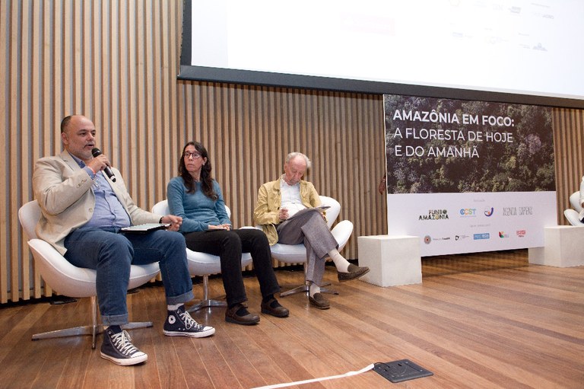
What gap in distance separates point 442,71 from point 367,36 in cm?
91

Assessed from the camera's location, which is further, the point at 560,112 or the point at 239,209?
the point at 560,112

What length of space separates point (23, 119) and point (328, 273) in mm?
3209

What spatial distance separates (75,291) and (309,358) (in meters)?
1.28

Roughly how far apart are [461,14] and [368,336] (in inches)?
147

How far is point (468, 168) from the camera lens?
14.7 ft

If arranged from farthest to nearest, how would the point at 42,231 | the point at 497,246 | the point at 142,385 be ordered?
1. the point at 497,246
2. the point at 42,231
3. the point at 142,385

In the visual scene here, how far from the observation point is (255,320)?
2.65m

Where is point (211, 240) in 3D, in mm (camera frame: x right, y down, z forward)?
(-528, 300, 2799)

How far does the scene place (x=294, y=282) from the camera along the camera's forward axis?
4.12m

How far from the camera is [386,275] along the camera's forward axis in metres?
3.84

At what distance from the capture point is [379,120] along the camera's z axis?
5.24 metres

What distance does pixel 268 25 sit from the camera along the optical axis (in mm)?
3982

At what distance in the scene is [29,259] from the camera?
3.63m

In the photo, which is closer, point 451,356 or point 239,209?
point 451,356

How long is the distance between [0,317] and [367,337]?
2.70 m

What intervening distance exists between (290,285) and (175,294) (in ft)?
5.47

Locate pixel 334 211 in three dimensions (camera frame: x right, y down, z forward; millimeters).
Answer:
(381, 148, 3771)

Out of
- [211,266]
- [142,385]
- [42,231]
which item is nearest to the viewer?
[142,385]

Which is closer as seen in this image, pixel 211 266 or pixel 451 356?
pixel 451 356

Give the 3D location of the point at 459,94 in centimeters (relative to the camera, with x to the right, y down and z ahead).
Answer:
(178, -107, 451)

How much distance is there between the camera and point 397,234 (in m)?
4.12

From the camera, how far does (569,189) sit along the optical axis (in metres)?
6.16
